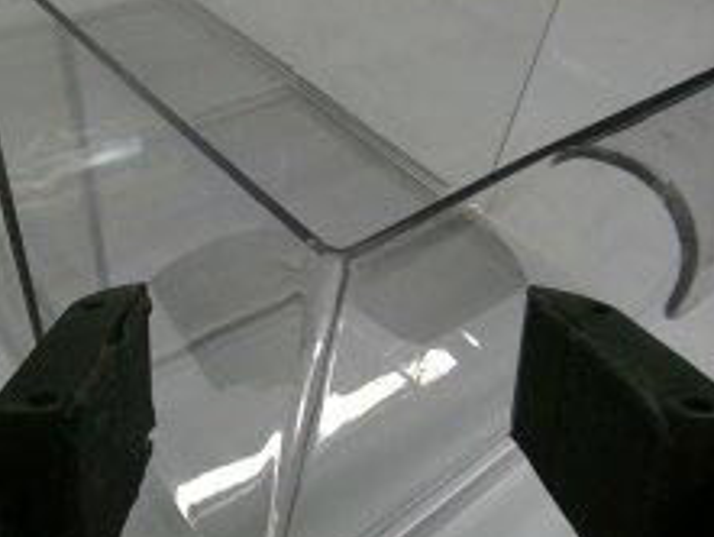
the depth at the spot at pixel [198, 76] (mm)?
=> Roughly 286 mm
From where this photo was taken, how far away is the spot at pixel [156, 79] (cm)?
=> Roughly 27.9 cm
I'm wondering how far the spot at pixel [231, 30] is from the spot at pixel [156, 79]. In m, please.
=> Roughly 0.055 m
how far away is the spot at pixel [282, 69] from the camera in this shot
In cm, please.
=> Roughly 30.0 cm
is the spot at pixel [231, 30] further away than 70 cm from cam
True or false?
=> False
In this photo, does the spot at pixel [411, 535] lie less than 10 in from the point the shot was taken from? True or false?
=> True
